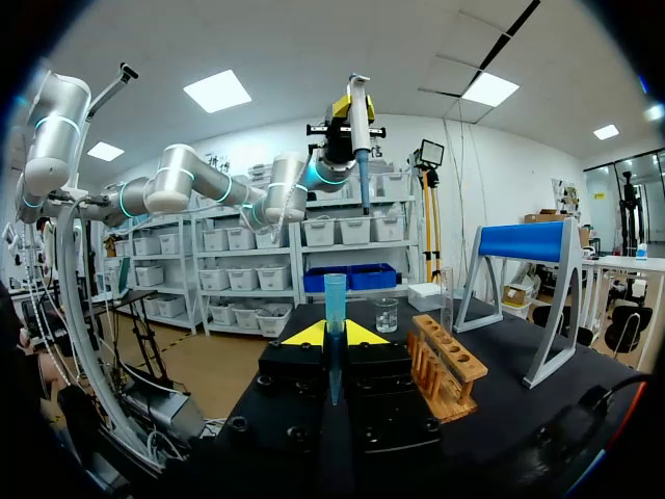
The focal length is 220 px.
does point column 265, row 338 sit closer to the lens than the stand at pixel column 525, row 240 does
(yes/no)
no
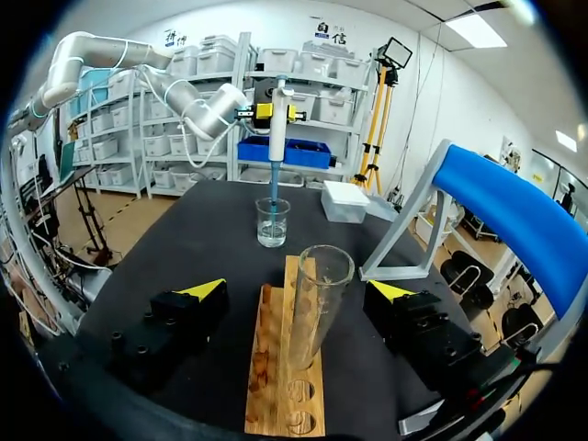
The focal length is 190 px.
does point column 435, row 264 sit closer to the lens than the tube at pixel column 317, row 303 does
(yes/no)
no
